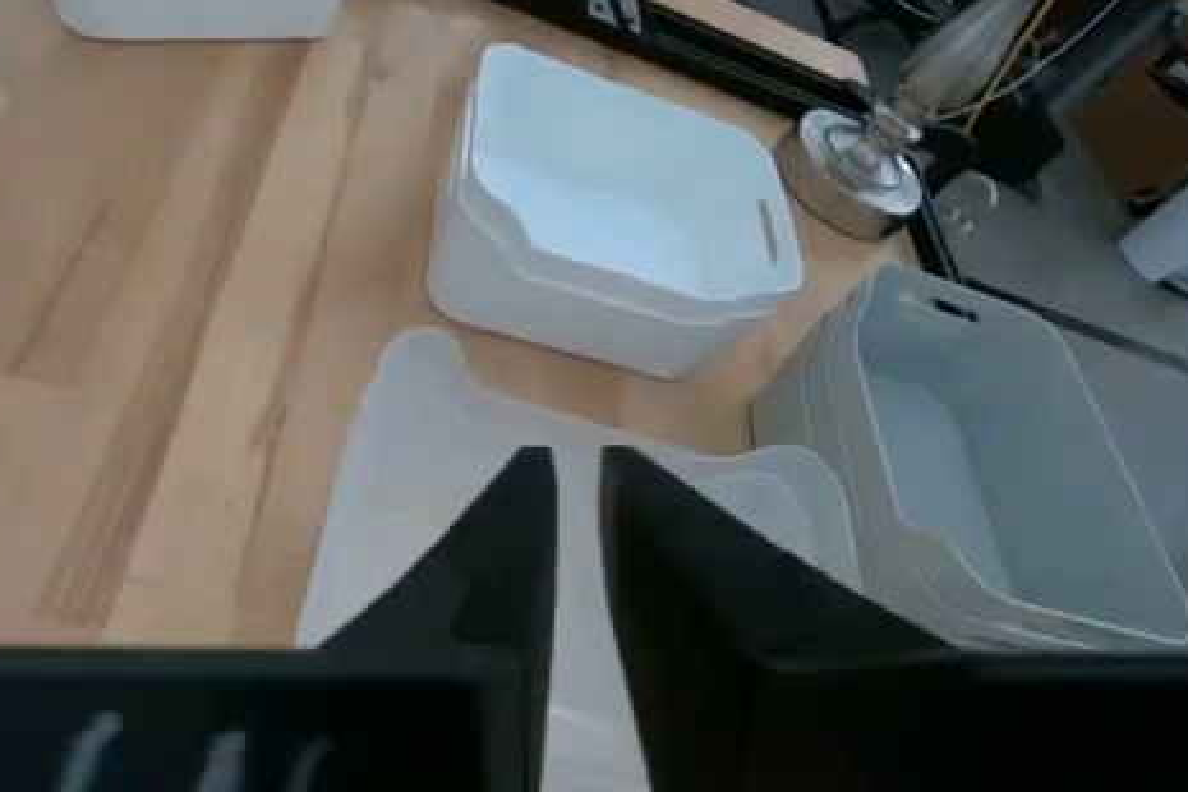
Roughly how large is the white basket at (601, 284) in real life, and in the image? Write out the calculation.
True span ≈ 19.9 cm
Edge pixels: (448, 172), (800, 277)
Span in pixels = √((800 - 448)² + (277 - 172)²) = 367 px
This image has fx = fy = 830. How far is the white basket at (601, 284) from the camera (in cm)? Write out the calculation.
Distance = focal length × true span / span in pixels = 830 × 19.9 / 367 = 45.0 cm
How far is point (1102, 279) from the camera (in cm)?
270.3
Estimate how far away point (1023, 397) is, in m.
0.48
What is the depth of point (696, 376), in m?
0.52
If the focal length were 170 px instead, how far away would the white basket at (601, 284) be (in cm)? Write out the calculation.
Distance = focal length × true span / span in pixels = 170 × 19.9 / 367 = 9.2 cm
